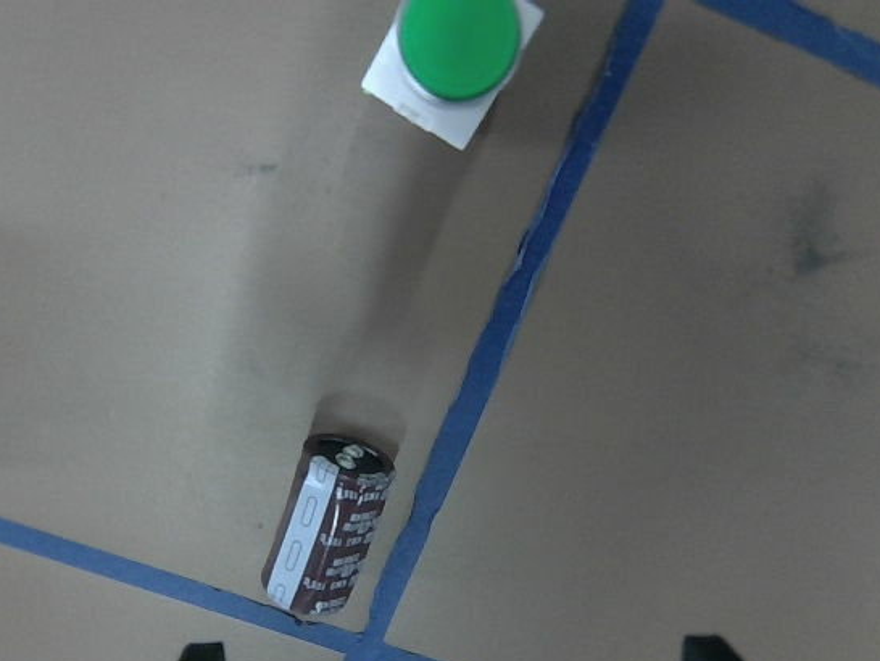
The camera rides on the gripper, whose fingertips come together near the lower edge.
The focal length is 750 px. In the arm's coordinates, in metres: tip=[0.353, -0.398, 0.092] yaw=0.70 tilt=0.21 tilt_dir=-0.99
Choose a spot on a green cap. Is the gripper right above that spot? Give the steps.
Green cap: at (458, 44)
Spot straight below the gripper: (433, 475)
Error right in the image ≈ 0.002 m
Error up in the image ≈ 0.125 m
Image right, in the arm's axes = (cos(yaw), sin(yaw)) = (cos(0.70), sin(0.70)) = (0.765, 0.644)
Image up, in the arm's axes = (-sin(yaw), cos(yaw)) = (-0.644, 0.765)
Move = error right * image right + error up * image up = 0.002 * (0.765, 0.644) + 0.125 * (-0.644, 0.765) = (-0.079, 0.097) m
Goal = tip + move = (0.353, -0.398) + (-0.079, 0.097) = (0.274, -0.301) m
Length of the move = sqrt((-0.079)^2 + 0.097^2) = 0.125 m
Lined up (within 0.02 m)? 0.125 >= 0.02, so no
